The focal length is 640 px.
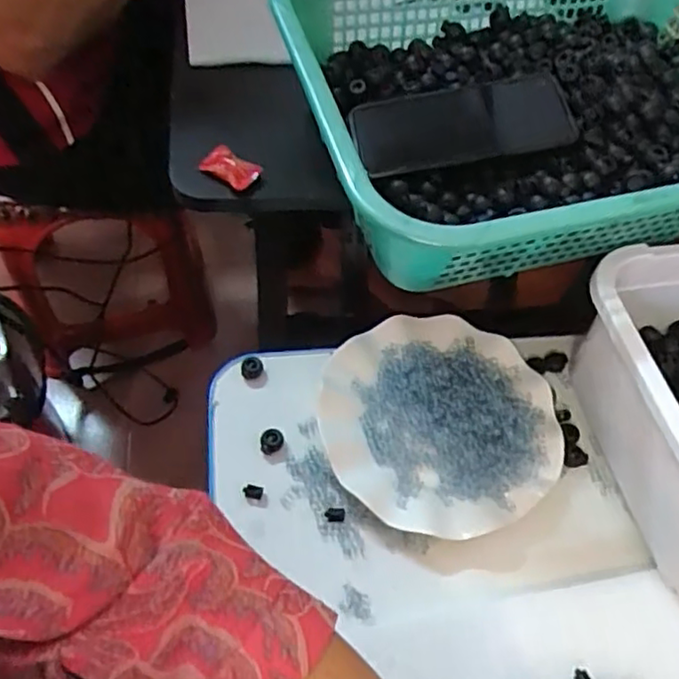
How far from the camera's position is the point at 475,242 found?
1.207 feet

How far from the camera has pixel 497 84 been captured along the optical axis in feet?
1.71

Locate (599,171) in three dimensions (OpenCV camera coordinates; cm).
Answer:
(18.6, -12.1, 46.2)

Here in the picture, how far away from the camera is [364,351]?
53.1cm

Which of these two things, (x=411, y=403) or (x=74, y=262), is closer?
(x=411, y=403)

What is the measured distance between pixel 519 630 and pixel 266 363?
27.7 centimetres

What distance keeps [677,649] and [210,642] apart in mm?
323

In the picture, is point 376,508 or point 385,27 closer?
point 376,508

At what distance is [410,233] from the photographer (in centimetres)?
36.9

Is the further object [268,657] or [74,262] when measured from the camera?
[74,262]

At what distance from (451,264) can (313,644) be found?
244mm

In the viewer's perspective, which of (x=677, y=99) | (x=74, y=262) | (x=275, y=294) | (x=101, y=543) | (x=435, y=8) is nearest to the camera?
(x=101, y=543)

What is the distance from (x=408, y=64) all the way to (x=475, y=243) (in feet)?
0.82

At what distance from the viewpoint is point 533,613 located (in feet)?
1.45

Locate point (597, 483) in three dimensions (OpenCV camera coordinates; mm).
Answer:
(203, 113, 506)

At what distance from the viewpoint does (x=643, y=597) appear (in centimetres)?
45.2

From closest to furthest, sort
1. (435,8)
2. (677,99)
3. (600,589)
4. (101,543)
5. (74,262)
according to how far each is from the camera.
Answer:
(101,543)
(600,589)
(677,99)
(435,8)
(74,262)

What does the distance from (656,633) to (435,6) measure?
0.53m

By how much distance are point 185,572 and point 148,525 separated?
0.03 metres

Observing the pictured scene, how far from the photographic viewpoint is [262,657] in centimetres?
29.2

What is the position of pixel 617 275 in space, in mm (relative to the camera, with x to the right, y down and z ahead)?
(209, -48, 484)

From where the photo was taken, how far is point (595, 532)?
0.49m

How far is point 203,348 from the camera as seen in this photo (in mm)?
1315
